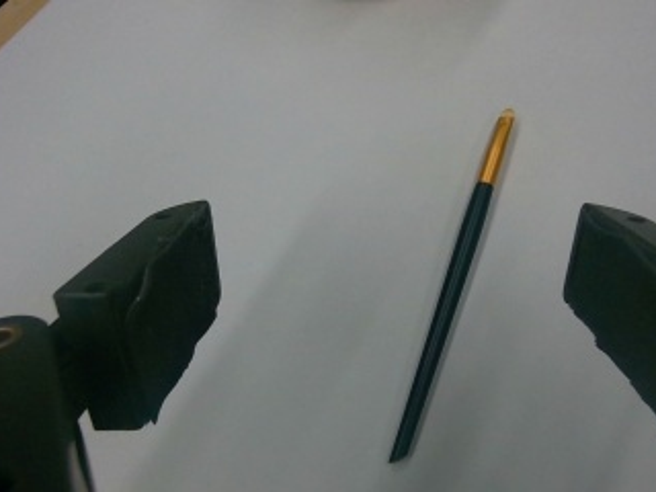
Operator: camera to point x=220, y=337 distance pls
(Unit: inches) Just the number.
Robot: 7.4
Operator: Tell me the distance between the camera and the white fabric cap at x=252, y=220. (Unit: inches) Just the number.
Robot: White fabric cap not found.
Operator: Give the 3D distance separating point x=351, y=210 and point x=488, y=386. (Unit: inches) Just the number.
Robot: 3.6
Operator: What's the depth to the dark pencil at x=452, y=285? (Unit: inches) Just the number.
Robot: 6.5
